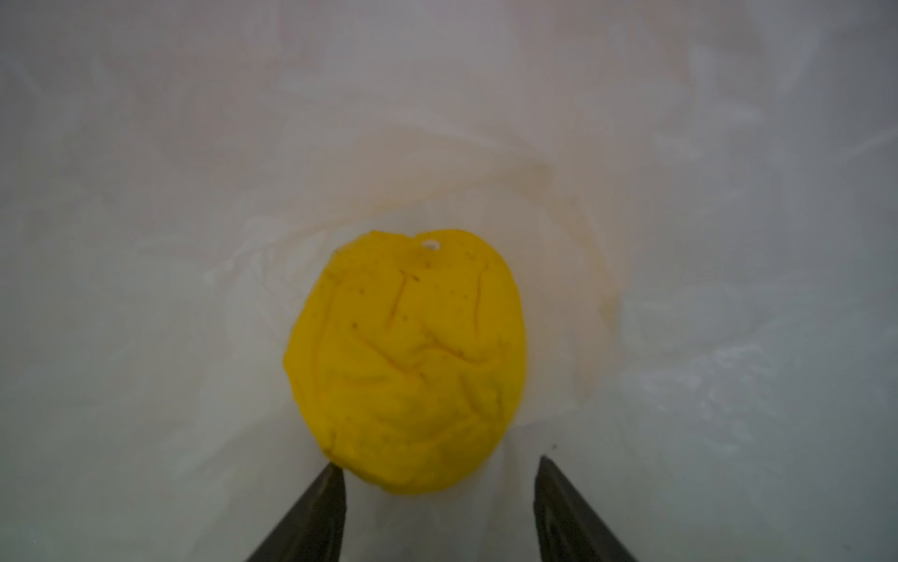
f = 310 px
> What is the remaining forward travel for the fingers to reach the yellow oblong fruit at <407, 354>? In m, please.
0.011 metres
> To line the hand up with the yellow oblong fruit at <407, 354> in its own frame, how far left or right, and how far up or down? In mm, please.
10 millimetres to the left; 33 millimetres up
